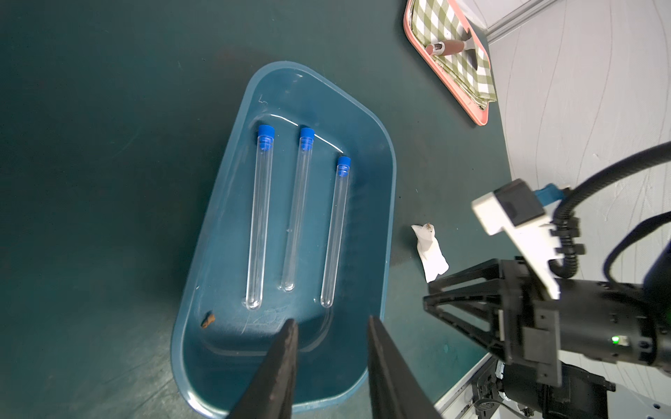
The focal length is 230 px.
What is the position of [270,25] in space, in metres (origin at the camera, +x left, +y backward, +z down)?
(0.068, -0.259, -0.184)

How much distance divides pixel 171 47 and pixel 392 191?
232 mm

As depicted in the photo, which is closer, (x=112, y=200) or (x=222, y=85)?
(x=112, y=200)

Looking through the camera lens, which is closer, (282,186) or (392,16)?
(282,186)

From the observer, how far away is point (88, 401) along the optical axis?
0.147 meters

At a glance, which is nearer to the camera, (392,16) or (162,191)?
(162,191)

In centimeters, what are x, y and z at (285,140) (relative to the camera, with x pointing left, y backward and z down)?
(4.9, -24.7, -6.2)

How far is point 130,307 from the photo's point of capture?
0.537ft

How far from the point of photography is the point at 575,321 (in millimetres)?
181

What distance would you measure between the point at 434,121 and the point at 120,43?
438 millimetres

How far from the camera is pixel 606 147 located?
518 millimetres

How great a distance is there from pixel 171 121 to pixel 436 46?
0.464m

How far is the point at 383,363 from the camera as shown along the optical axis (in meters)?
0.071

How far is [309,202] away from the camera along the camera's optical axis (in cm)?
25.6

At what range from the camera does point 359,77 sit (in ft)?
1.089

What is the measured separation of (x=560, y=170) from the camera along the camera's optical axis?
22.74 inches

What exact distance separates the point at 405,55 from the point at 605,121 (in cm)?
49.4
